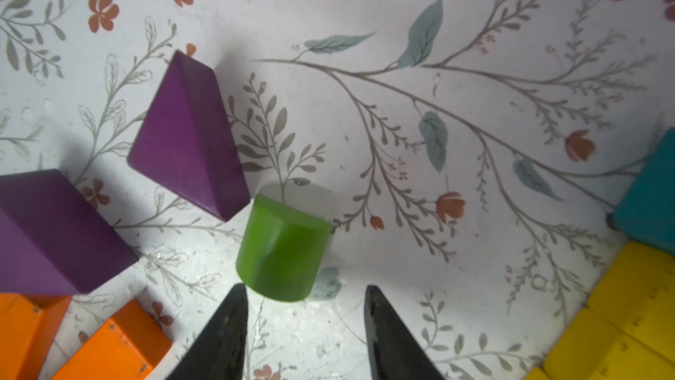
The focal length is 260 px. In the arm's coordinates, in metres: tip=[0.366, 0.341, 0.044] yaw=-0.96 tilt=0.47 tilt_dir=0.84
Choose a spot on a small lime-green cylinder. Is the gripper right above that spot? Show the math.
Small lime-green cylinder: pixel (281, 248)
Going straight down, the gripper lands at: (310, 288)
Error right in the image ≈ -0.010 m
Error up in the image ≈ 0.017 m
Image right, in the arm's axes = (cos(yaw), sin(yaw)) = (cos(-0.96), sin(-0.96)) = (0.574, -0.819)
Image up, in the arm's axes = (-sin(yaw), cos(yaw)) = (0.819, 0.574)
Move = error right × image right + error up × image up = -0.010 × (0.574, -0.819) + 0.017 × (0.819, 0.574) = (0.008, 0.018) m
Target = tip + move = (0.366, 0.341) + (0.008, 0.018) = (0.374, 0.359) m
Distance to move = √(0.008² + 0.018²) = 0.01970 m
Lined up (within 0.02 m)? 0.01970 < 0.02, so yes
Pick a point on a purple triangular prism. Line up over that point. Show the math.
Purple triangular prism: pixel (50, 235)
Going straight down, the gripper lands at: (310, 288)
Error right in the image ≈ -0.104 m
Error up in the image ≈ 0.019 m
Image right, in the arm's axes = (cos(yaw), sin(yaw)) = (cos(-0.96), sin(-0.96)) = (0.574, -0.819)
Image up, in the arm's axes = (-sin(yaw), cos(yaw)) = (0.819, 0.574)
Move = error right × image right + error up × image up = -0.104 × (0.574, -0.819) + 0.019 × (0.819, 0.574) = (-0.044, 0.096) m
Target = tip + move = (0.366, 0.341) + (-0.044, 0.096) = (0.322, 0.437) m
Distance to move = √((-0.044)² + 0.096²) = 0.106 m
Lined up before the move (within 0.02 m)? 0.106 ≥ 0.02, so no
